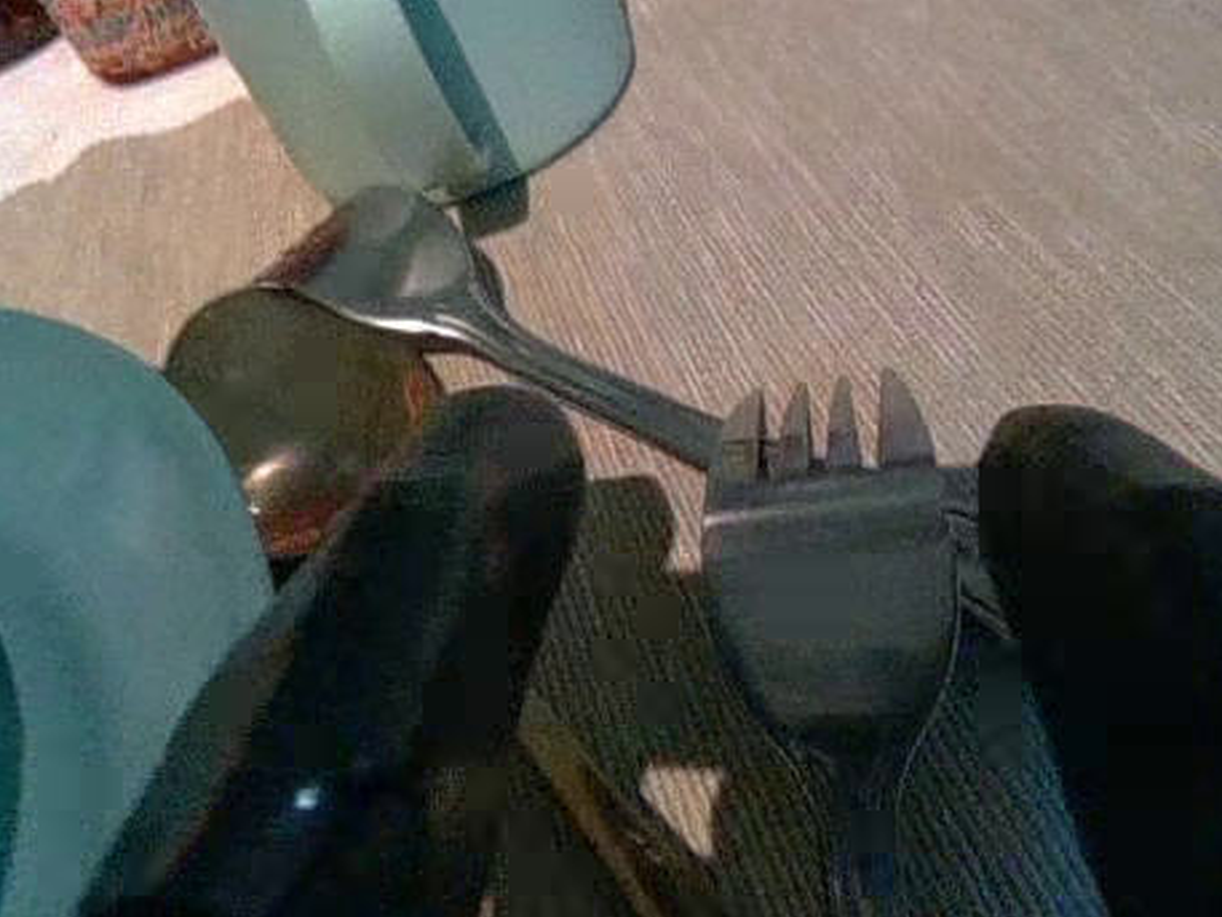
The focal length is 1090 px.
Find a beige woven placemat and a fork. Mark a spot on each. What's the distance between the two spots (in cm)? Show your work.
Beige woven placemat: pixel (937, 132), depth ≈ 18.9 cm
Fork: pixel (830, 581), depth ≈ 11.2 cm
Difference across the image ≈ 6.7 cm
Depth difference = 18.9 - 11.2 = 7.7 cm
Total distance = √(difference across the image² + depth difference²) = √(6.7² + 7.7²) = 10.2 cm
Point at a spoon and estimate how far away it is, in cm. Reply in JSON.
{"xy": [391, 266], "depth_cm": 17.5}
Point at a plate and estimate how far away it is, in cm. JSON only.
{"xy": [22, 445], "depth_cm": 14.1}
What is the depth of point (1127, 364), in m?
0.15
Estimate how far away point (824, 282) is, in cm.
17.1
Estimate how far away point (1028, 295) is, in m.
0.16
